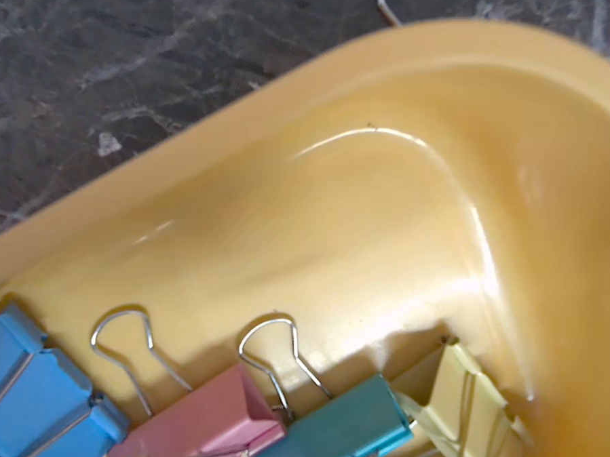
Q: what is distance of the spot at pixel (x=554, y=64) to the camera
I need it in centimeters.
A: 6.6 centimeters or so.
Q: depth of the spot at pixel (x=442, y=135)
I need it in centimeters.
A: 12.6 centimeters from the camera.
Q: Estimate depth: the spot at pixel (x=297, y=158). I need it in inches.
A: It's roughly 5.0 inches from the lens.
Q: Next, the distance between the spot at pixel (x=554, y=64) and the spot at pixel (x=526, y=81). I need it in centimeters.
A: Around 0.5 centimeters, point to point.
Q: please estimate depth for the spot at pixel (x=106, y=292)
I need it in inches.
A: About 5.3 inches from the camera.
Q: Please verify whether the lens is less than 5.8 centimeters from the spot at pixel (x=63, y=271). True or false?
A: False
